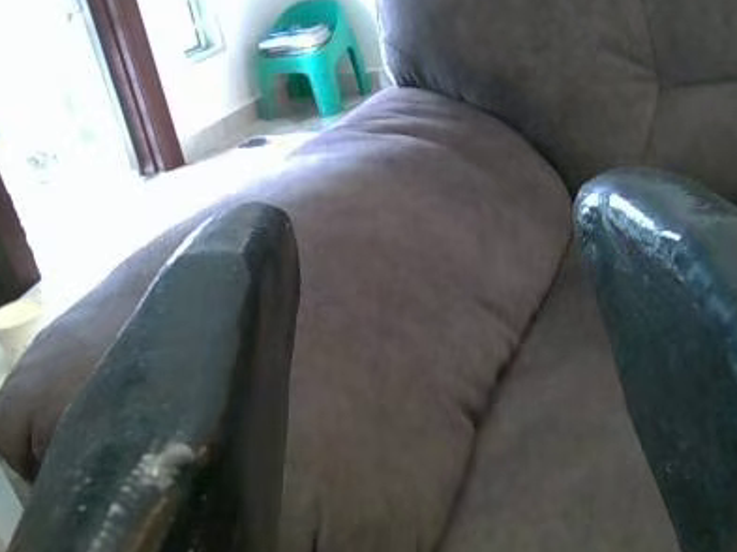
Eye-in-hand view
**Question:** What's the depth to the surface at (x=692, y=468)? Answer in a sentence.
**Answer:** That's 7.3 cm.

**Question:** How much more remote from the camera is the surface at (x=362, y=288) than the surface at (x=169, y=306)? Tell me briefly.
**Answer:** Around 40.5 cm deeper.

**Question:** The surface at (x=698, y=62) further away than the surface at (x=2, y=502)?
**Answer:** Nope

